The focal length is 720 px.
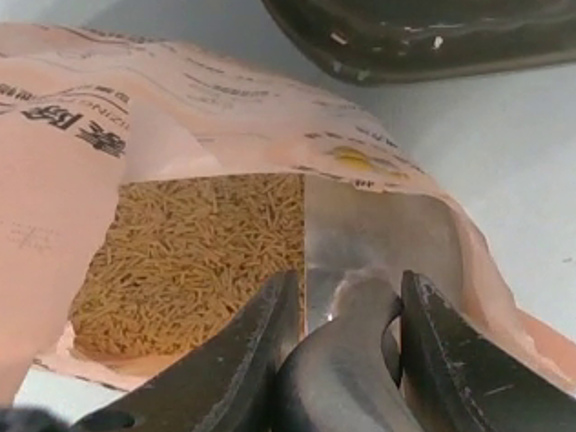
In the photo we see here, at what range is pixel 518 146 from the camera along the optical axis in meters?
0.349

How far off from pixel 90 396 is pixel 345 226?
260mm

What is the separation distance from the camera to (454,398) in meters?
0.082

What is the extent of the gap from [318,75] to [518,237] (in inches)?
5.13

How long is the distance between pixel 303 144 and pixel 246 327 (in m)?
0.078

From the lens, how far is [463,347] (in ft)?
0.325

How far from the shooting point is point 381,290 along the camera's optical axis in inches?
5.63

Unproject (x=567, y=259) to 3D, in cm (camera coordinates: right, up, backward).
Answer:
(14.4, -2.3, -35.4)

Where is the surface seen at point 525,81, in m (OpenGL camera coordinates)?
(0.119, 0.067, -0.345)

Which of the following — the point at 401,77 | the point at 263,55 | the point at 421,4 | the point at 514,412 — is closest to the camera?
the point at 514,412

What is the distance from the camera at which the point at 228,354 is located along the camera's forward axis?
0.100 m

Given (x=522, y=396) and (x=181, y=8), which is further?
(x=181, y=8)

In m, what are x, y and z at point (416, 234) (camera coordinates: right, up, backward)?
(0.032, -0.004, -0.173)

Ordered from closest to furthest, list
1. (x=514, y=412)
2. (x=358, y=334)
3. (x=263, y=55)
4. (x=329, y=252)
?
1. (x=514, y=412)
2. (x=358, y=334)
3. (x=329, y=252)
4. (x=263, y=55)

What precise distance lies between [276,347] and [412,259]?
0.070m

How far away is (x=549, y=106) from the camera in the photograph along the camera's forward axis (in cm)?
34.6

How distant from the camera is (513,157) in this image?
13.80 inches

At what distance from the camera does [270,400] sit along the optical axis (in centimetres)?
9.8

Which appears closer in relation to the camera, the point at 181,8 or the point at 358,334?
the point at 358,334

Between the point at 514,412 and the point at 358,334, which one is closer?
the point at 514,412

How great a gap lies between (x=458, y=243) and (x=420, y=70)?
127 millimetres

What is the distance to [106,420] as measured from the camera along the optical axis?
0.256ft

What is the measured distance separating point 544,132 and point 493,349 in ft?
0.903
